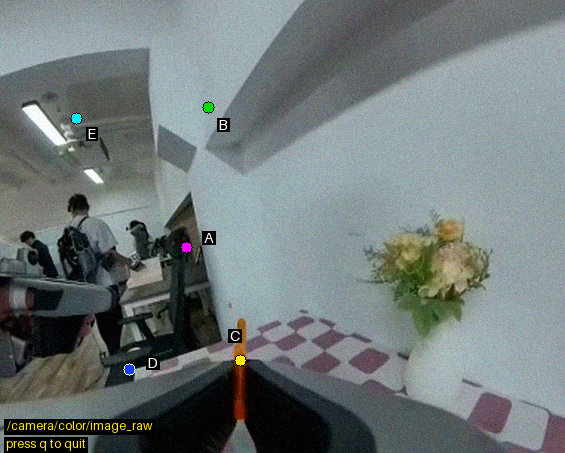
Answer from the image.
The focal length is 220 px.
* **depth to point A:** 115.8 centimeters
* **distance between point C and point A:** 117.7 centimeters
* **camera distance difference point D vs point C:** 79.1 centimeters
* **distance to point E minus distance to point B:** 167.9 centimeters
